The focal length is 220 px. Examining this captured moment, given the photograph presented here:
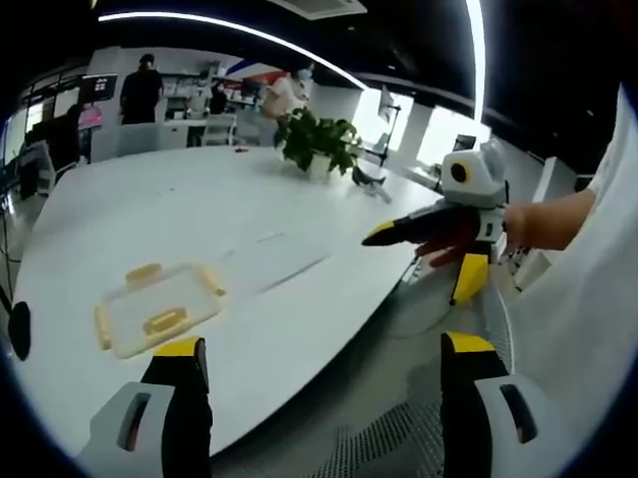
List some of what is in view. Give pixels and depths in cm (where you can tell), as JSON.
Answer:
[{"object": "white table", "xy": [196, 207], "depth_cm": 46.3}, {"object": "potted plant", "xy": [319, 144], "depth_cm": 79.9}, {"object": "clear plastic container", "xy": [156, 309]}]

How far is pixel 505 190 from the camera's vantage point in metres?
0.178

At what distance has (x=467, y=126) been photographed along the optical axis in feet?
13.016

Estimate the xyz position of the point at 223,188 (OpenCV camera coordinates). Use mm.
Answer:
(-288, -151, 593)

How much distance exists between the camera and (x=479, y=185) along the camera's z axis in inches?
7.21

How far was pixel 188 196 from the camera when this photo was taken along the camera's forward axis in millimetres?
498

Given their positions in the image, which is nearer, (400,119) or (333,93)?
(400,119)

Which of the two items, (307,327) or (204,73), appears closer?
(307,327)

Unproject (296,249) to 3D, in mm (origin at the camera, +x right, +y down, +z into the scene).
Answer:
(-45, 21, 430)

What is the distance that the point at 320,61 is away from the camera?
4.033 meters

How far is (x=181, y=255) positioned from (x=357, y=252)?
36.4 cm

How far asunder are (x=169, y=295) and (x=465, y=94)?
18.489 feet

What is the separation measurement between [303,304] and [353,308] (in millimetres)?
81

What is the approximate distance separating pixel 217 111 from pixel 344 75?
11.364 ft

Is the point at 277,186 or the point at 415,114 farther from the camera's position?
the point at 415,114

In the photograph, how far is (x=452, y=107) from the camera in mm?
3934

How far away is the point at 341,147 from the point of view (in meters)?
0.837

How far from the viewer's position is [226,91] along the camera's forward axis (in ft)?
12.846
